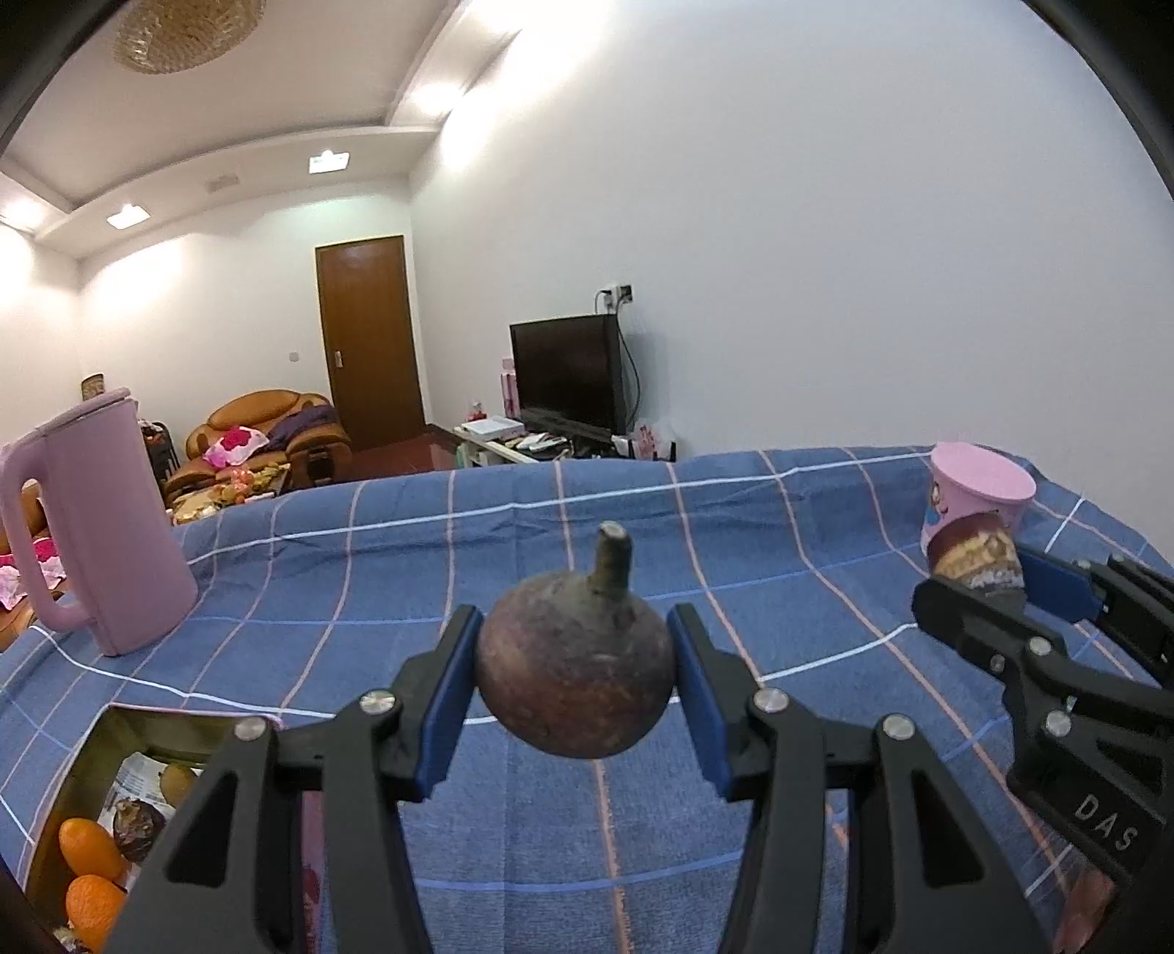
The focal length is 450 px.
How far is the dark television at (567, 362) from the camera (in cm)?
181.5
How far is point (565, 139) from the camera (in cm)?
149.6
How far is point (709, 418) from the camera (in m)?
1.39
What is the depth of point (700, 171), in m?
1.06
